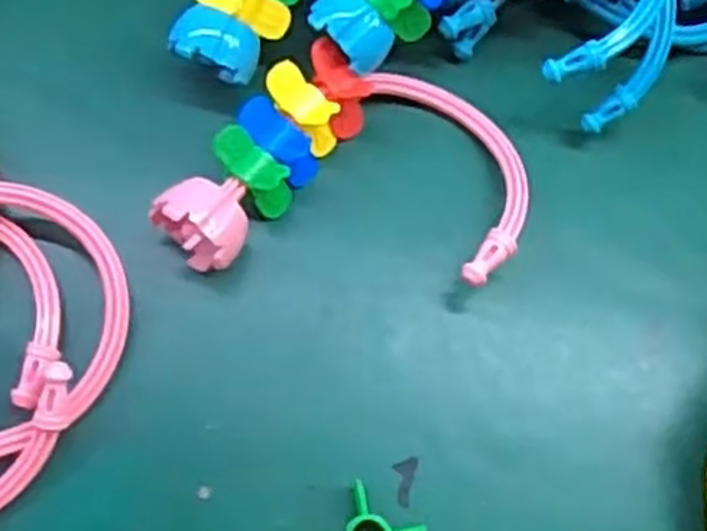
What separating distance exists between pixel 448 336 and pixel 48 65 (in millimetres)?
271

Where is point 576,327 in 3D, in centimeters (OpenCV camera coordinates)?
(12.3, 3.4, 52.8)

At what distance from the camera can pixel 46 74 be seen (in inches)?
21.25

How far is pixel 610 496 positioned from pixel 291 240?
0.213 m

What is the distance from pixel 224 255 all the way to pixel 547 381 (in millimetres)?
184

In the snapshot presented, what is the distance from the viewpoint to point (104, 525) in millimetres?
463

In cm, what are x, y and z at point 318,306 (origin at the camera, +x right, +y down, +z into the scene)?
(-1.9, 2.2, 51.5)

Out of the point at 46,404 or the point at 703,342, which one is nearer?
the point at 46,404

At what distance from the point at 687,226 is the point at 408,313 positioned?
171mm

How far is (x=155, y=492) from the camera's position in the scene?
0.472m

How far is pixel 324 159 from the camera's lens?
0.533 metres

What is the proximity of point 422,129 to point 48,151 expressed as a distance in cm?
20.9

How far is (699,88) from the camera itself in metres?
0.557

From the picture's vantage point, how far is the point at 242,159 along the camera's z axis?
1.610ft

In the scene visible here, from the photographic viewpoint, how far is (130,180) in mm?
535

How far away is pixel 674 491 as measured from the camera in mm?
487

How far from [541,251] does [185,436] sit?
220 mm

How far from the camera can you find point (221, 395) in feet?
1.626

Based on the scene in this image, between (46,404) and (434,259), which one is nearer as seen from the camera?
(46,404)

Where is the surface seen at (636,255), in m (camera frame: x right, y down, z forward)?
(0.161, -0.006, 0.544)

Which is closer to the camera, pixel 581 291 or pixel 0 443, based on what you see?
pixel 0 443
